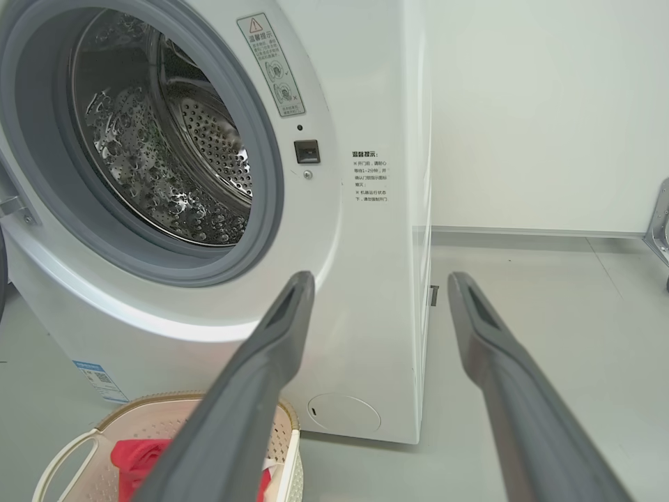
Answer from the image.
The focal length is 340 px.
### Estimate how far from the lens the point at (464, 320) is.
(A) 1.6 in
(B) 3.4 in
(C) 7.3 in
(B)

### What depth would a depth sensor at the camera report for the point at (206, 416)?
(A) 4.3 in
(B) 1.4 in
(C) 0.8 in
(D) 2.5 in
(D)

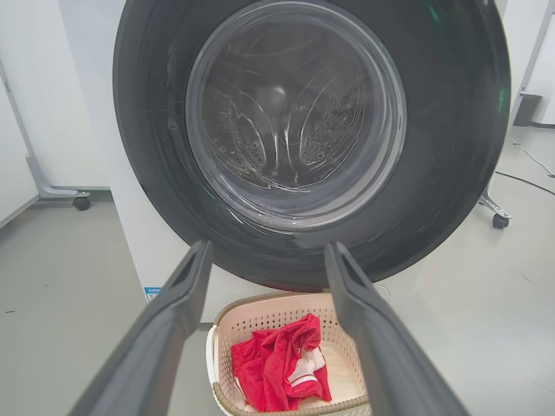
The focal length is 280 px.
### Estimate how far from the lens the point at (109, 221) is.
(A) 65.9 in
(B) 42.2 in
(B)

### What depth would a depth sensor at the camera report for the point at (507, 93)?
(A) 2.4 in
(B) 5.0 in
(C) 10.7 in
(C)

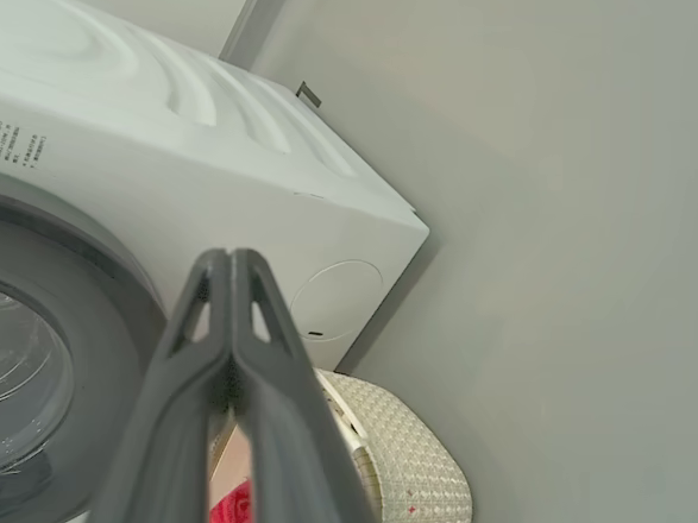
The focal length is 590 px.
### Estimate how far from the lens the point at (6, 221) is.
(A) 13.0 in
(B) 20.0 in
(A)

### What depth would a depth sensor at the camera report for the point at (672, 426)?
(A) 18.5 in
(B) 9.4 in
(A)

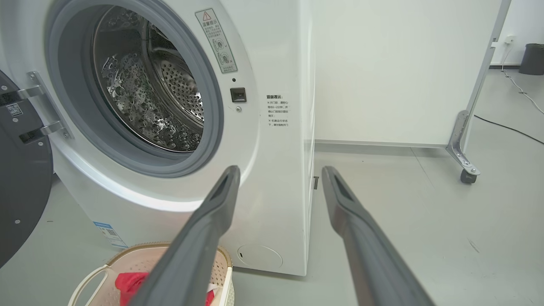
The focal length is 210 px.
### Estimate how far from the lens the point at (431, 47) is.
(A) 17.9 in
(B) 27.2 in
(B)

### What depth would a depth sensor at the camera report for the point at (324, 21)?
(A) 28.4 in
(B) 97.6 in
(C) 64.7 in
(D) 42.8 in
(A)

